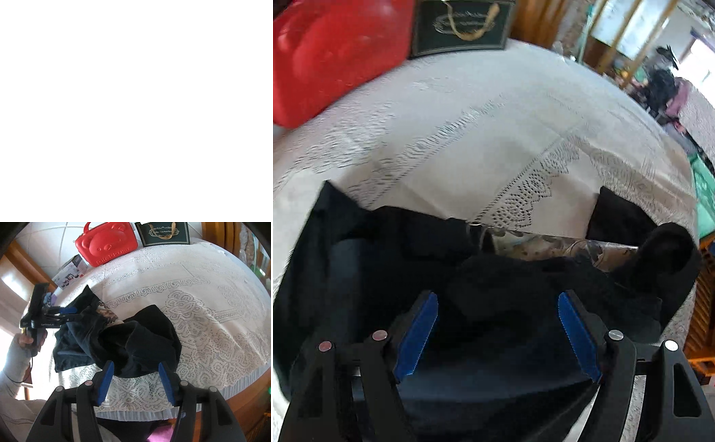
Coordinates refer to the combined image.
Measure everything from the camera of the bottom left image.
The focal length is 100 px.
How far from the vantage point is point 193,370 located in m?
0.17

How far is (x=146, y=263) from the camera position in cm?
35.3

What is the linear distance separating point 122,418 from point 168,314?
0.26m

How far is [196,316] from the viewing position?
210mm

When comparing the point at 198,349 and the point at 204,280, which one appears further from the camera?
the point at 204,280

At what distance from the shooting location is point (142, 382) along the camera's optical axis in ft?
0.64

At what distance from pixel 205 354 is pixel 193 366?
0.122ft

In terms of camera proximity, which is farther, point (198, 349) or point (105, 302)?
point (105, 302)

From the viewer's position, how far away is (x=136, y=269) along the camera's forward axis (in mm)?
350

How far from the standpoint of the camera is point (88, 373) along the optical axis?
0.24 metres

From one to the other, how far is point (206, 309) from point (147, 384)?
0.22 meters

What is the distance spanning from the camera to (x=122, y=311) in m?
0.28

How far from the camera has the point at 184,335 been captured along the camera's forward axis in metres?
0.20

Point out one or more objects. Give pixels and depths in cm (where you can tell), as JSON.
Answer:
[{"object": "printed box", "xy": [71, 271], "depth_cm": 47.9}, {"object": "red bear case", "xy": [106, 242]}, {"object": "dark garment", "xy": [128, 338]}, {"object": "lace tablecloth", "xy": [194, 293]}]

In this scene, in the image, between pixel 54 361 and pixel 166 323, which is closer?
pixel 166 323

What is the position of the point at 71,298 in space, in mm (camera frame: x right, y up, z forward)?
(-326, 202, 443)

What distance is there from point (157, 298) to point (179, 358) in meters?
0.17

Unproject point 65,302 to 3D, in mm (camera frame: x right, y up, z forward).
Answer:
(-385, 196, 462)
